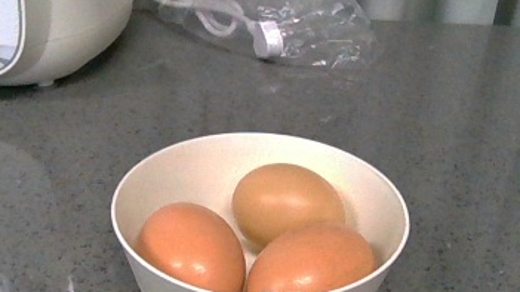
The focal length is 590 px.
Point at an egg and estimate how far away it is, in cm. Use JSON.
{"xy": [184, 237], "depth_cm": 22.6}
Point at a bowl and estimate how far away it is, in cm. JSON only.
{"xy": [200, 169], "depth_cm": 27.9}
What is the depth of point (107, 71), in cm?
48.6
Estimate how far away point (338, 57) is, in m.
0.502
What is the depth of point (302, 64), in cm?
50.4
